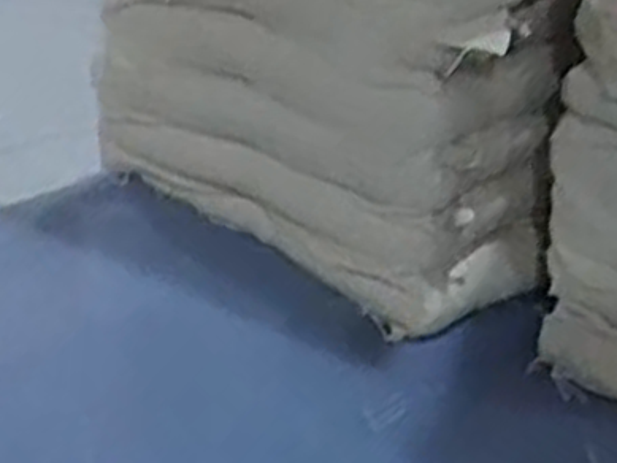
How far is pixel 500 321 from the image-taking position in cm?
117.4

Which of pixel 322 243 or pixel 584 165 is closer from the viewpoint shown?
pixel 584 165

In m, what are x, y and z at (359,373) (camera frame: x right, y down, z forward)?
(0.047, 0.131, 1.106)

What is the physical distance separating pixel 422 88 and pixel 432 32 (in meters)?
0.06

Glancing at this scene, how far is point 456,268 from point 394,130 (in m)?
0.17

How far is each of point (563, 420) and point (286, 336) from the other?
0.26m

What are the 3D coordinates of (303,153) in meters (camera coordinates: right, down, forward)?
(-0.005, -0.078, 1.180)

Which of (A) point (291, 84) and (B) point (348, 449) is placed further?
(A) point (291, 84)

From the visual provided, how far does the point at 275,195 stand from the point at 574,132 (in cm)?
32.4

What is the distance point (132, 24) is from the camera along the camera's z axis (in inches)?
48.30

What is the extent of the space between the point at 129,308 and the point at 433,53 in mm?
367

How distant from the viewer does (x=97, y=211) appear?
1.33m

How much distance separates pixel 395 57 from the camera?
1.06 m

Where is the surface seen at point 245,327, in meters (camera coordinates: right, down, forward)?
(-0.059, 0.090, 1.116)

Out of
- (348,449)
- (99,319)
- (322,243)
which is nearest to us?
(348,449)

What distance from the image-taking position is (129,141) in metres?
1.32

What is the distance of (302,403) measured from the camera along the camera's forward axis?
1038mm

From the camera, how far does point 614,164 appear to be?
1.04 m

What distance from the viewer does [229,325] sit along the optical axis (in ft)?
3.66

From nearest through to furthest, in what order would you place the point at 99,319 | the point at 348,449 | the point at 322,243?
the point at 348,449, the point at 99,319, the point at 322,243

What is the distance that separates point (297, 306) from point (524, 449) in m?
0.26

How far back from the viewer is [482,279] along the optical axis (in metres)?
1.18
